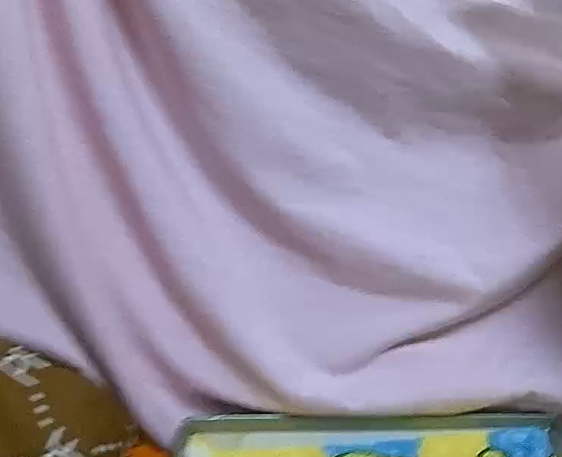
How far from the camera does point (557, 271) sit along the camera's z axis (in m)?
0.51

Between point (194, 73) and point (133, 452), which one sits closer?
point (133, 452)

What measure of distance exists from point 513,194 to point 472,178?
4.4cm

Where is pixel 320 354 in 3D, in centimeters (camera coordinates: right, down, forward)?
(3.1, 9.7, 43.4)

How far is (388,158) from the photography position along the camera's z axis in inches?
18.61

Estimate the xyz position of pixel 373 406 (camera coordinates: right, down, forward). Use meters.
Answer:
(0.074, 0.140, 0.432)

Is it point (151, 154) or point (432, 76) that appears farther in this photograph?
point (432, 76)

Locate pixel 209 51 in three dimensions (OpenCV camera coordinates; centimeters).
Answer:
(-5.4, -14.0, 42.7)

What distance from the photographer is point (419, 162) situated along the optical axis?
48.1 centimetres

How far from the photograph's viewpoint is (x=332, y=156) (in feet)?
1.49

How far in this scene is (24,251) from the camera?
0.39 metres

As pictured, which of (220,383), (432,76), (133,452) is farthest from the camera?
(432,76)

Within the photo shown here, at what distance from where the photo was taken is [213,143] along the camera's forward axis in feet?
1.44

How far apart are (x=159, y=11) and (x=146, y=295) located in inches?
8.75

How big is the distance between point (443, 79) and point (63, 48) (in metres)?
0.31

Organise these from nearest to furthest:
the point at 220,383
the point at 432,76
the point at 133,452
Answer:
1. the point at 133,452
2. the point at 220,383
3. the point at 432,76

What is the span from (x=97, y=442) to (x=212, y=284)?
0.15m

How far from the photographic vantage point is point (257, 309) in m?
0.43

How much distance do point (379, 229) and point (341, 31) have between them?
0.17 meters

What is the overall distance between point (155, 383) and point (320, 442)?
0.14 meters

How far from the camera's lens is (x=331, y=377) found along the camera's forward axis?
43.2 cm

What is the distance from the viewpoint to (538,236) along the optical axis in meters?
0.48

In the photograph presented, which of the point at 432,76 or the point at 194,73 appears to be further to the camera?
the point at 432,76
